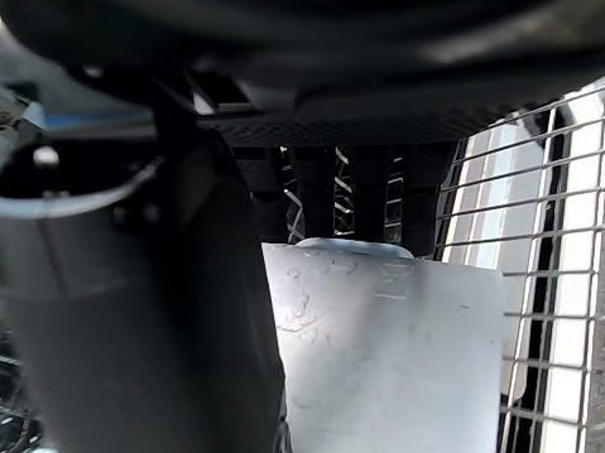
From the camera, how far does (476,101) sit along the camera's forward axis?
0.059 m

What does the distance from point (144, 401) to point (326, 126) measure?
0.054 metres

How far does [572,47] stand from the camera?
1.89 inches

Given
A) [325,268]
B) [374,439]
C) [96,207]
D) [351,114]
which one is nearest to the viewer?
[96,207]

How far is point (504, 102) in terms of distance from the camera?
5.9cm

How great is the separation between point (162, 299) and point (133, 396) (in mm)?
13

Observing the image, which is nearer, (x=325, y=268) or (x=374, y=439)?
(x=374, y=439)

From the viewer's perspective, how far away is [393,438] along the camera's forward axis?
0.278ft

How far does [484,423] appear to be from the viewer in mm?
82

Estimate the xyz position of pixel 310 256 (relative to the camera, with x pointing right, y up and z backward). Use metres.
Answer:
(0.002, -0.009, -0.112)

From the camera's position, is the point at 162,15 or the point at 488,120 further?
the point at 488,120

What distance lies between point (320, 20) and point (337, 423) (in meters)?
0.083

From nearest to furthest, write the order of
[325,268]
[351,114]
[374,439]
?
[351,114] → [374,439] → [325,268]

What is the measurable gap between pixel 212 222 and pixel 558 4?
0.165 feet

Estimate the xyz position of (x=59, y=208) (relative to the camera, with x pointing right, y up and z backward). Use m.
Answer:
(-0.024, 0.002, -0.040)

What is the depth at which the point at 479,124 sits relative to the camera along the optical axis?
69 mm

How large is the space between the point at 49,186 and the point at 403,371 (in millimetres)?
80

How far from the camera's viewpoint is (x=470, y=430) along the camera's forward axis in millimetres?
82

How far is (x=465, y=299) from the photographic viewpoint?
9.5 centimetres

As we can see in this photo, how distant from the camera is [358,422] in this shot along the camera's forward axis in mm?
88

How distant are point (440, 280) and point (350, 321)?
0.027 metres

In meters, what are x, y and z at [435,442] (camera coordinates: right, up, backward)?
(0.030, -0.050, -0.082)
